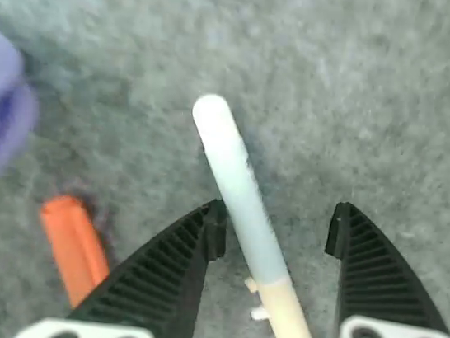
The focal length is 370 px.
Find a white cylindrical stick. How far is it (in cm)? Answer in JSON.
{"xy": [222, 141], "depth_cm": 11.0}
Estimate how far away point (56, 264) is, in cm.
12.6
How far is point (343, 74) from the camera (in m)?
0.12
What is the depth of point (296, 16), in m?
0.11
